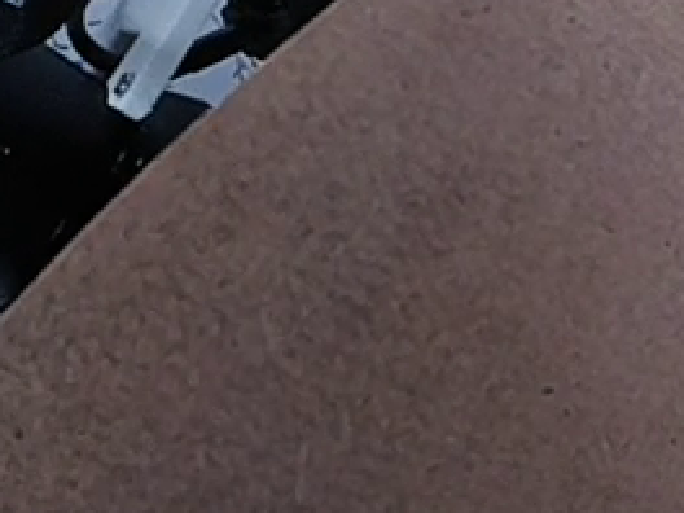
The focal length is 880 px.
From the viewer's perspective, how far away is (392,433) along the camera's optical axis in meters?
0.081

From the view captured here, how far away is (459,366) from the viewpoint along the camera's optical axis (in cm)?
8.5

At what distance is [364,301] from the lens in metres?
0.082

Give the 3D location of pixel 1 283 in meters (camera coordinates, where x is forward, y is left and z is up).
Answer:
(0.183, 0.074, -0.004)

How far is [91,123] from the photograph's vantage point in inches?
7.34

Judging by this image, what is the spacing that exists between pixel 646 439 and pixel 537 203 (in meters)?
0.029

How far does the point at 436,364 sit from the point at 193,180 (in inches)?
1.13

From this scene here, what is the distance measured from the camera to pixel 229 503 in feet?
0.243

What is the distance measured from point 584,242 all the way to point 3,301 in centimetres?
13.8

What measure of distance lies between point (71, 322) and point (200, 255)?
1.3 cm

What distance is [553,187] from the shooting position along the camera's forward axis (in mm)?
93

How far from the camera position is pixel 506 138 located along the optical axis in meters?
0.091

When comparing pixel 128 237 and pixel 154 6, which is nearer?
pixel 128 237

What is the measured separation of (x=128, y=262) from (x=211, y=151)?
0.49 inches

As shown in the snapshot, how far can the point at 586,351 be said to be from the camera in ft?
0.297

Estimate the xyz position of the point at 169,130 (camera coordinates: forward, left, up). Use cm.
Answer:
(18.9, 3.8, 2.7)

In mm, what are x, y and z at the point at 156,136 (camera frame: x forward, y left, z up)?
(190, 41, 26)

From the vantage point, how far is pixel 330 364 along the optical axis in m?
0.080

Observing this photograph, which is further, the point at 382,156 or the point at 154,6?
the point at 154,6

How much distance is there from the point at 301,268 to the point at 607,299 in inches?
1.37
